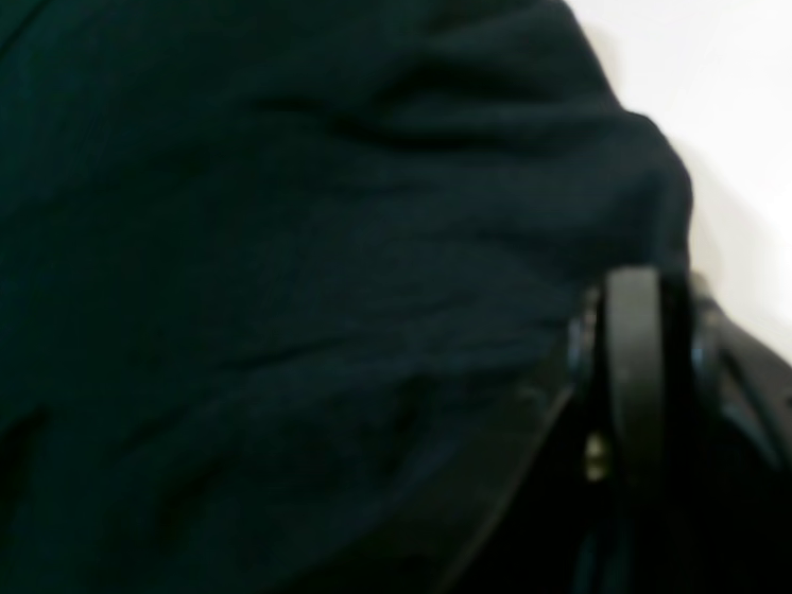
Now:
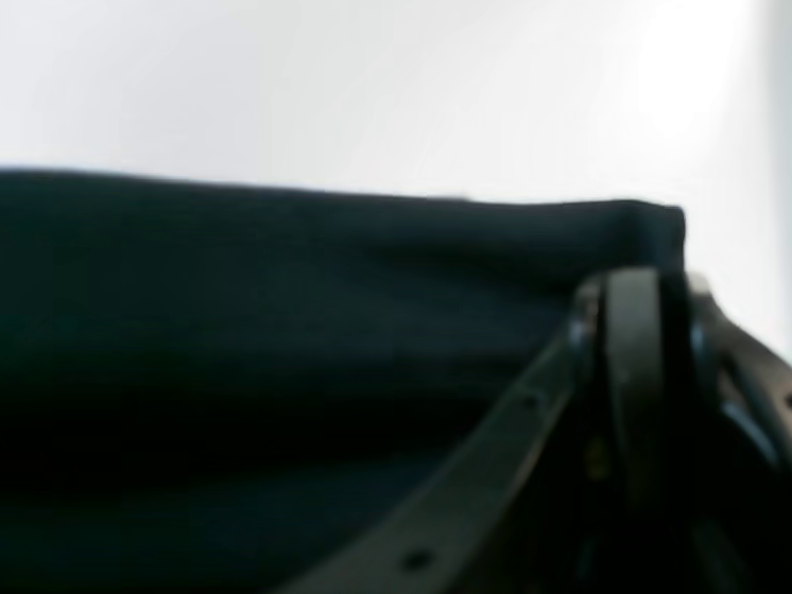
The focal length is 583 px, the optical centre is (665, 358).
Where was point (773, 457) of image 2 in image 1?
on the gripper
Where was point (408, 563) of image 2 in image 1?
on the gripper
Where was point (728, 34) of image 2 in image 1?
out of view
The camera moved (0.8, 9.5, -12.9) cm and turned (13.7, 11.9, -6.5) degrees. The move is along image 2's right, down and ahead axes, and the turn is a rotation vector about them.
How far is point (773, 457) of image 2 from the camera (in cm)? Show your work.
Same point in image 1: it moves with the camera, so can't triangulate
Estimated depth: about 7.7 cm
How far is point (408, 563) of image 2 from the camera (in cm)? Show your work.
Same point in image 1: it moves with the camera, so can't triangulate
Estimated depth: about 5.7 cm
